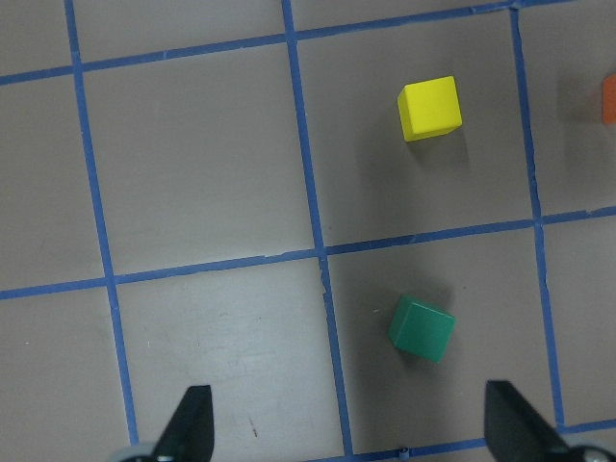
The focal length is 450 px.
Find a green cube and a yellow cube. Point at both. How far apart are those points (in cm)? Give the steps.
Green cube: at (420, 329), depth ≈ 44.6 cm
Yellow cube: at (428, 105), depth ≈ 43.8 cm
Offset across the image ≈ 22.2 cm
Depth offset = 44.6 − 43.8 = 0.8 cm
Total distance = √(offset across the image² + depth offset²) = √(22.2² + 0.8²) = 22.2 cm
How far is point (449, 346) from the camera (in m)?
0.497
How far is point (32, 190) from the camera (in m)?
0.497
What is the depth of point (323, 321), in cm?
49.8
